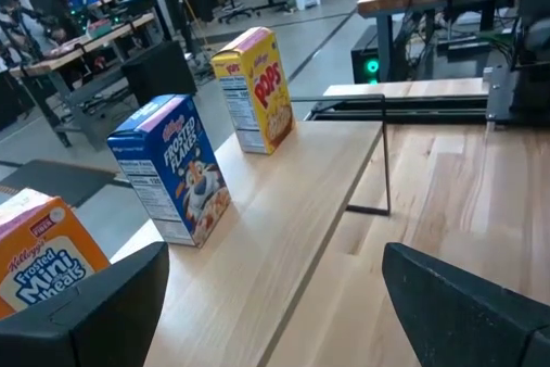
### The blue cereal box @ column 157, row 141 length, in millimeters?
127

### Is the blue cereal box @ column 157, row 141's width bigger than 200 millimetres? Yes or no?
no

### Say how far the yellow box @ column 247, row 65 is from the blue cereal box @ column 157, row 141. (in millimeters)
149

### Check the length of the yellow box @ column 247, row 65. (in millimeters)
132

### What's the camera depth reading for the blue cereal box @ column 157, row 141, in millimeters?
269

